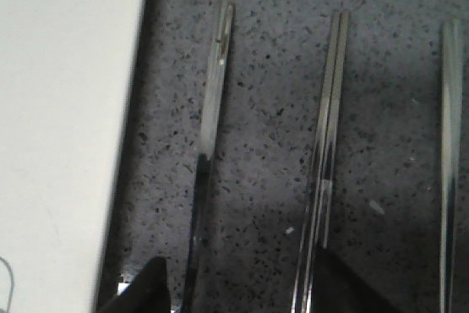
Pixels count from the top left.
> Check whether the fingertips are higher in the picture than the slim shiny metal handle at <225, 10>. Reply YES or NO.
NO.
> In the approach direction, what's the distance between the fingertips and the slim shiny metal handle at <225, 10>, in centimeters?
That'd be 10.4cm.
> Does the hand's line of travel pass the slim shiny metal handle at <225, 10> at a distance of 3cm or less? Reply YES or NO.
NO.
